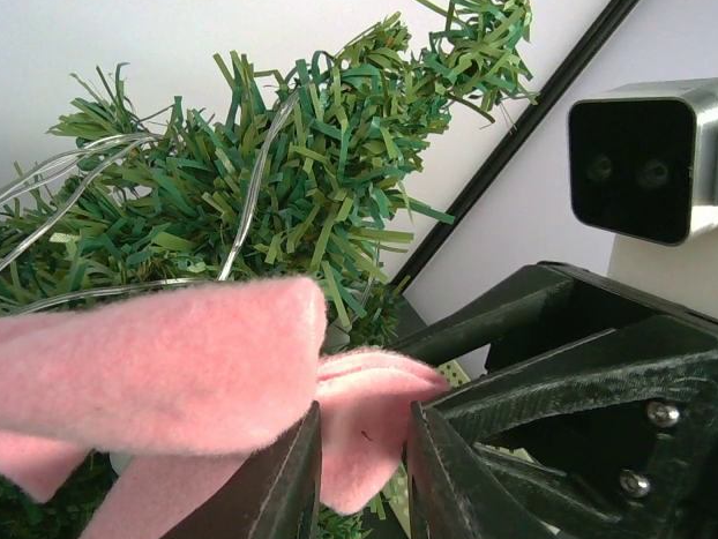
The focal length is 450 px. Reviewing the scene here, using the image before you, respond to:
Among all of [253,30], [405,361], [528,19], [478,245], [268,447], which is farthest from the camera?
[478,245]

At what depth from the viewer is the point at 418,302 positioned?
3.337 ft

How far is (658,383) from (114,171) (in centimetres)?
15.6

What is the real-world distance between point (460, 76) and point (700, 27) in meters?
0.824

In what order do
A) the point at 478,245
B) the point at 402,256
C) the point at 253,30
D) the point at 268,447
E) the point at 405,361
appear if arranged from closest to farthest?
the point at 268,447, the point at 405,361, the point at 253,30, the point at 478,245, the point at 402,256

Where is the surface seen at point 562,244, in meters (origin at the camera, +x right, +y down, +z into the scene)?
(0.371, -0.046, 0.818)

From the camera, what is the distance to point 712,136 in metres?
0.118

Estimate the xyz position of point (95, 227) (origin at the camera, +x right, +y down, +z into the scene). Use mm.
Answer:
(-71, -11, 122)

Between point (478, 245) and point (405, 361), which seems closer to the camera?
point (405, 361)

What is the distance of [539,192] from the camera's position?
0.851 meters

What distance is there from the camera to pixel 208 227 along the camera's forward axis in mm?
128

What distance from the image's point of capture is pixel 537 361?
11.3cm

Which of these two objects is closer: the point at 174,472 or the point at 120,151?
the point at 174,472

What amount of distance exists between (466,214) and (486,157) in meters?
0.121

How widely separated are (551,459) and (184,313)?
118mm

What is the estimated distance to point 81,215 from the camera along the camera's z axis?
0.122 meters

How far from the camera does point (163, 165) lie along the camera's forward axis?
0.435 feet

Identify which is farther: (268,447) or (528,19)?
(528,19)

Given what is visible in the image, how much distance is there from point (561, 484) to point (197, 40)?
50.1 cm

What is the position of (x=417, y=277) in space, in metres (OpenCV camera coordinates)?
(0.132, 0.018, 1.022)

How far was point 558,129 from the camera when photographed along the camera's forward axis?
835 millimetres

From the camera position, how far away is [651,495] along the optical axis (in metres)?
0.117

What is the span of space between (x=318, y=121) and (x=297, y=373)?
70 millimetres
